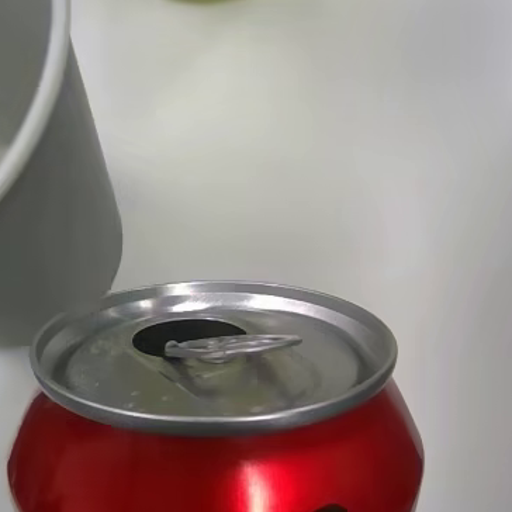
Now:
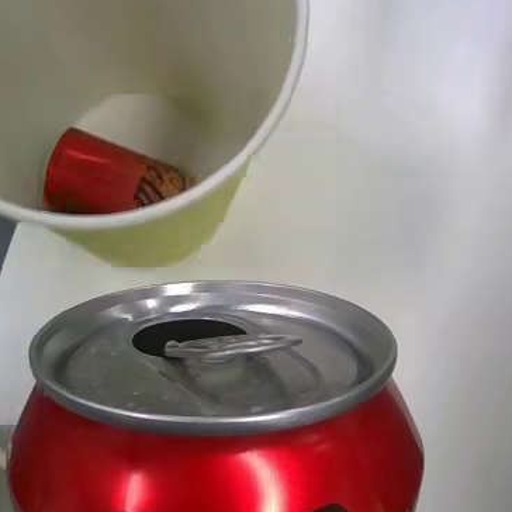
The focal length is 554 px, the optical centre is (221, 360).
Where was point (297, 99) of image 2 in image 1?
out of view
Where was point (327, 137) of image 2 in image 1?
out of view
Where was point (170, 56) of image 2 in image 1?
out of view
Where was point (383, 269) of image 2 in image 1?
[456, 38]
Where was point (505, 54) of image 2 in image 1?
out of view
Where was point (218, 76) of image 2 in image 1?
out of view
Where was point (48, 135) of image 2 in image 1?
out of view
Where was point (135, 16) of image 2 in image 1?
out of view
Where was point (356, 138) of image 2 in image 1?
out of view
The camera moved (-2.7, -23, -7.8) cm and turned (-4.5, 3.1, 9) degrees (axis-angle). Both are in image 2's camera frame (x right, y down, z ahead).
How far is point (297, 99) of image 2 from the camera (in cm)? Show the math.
Same point in image 1: out of view, so can't triangulate
Depth by eye ≈ 50.2 cm
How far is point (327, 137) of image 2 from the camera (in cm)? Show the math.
Same point in image 1: out of view, so can't triangulate
Depth by eye ≈ 50.1 cm
